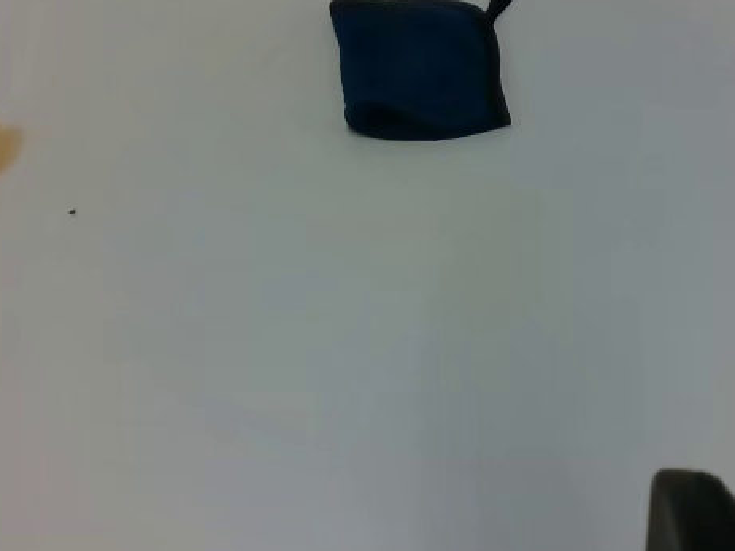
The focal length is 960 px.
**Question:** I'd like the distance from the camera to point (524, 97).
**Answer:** 628 millimeters

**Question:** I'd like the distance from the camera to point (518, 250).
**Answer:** 564 millimeters

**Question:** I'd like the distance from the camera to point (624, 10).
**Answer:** 668 millimeters

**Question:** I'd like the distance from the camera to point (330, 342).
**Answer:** 534 millimeters

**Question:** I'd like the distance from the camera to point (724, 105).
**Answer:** 619 millimeters

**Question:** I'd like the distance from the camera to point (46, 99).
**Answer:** 636 millimeters

